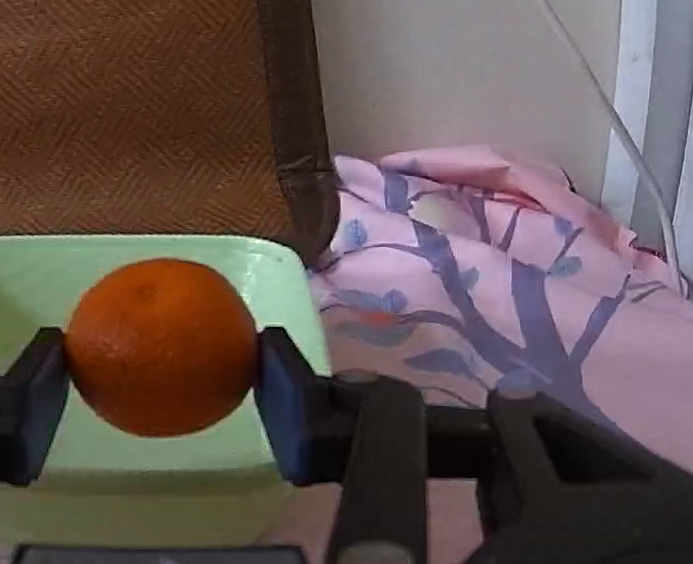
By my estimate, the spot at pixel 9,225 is 41.9 centimeters from the camera.
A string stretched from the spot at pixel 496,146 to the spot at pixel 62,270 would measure 33.4 centimeters.
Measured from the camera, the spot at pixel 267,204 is 45.1 centimeters away.
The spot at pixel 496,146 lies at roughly 52.8 centimeters from the camera.
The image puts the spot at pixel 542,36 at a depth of 50.5 centimeters.
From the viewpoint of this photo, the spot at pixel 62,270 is 31.3 centimeters away.
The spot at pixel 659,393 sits 30.8 centimeters from the camera.
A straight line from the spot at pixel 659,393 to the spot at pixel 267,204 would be 25.9 centimeters long.
